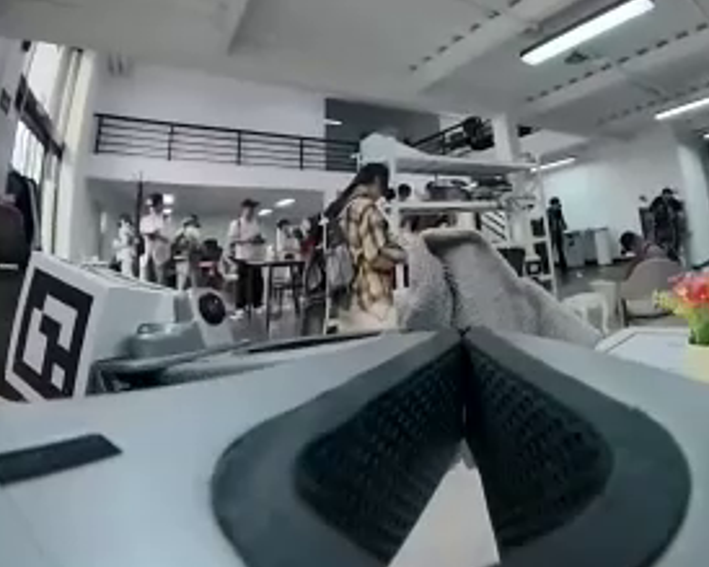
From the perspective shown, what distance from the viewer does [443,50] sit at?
3225 millimetres

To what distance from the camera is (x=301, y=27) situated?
289.9cm

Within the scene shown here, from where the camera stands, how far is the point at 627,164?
4011 mm

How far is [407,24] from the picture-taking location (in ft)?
9.21

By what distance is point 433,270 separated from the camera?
0.514 feet

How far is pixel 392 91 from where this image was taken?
378.0 centimetres

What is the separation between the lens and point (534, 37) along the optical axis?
2.87 m

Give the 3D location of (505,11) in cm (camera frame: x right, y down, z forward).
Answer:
(113.8, -212.1, 240.6)

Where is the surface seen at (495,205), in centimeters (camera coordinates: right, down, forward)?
(143.3, -74.9, 380.5)

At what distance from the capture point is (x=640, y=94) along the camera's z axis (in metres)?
3.56

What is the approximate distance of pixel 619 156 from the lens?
406.4 cm
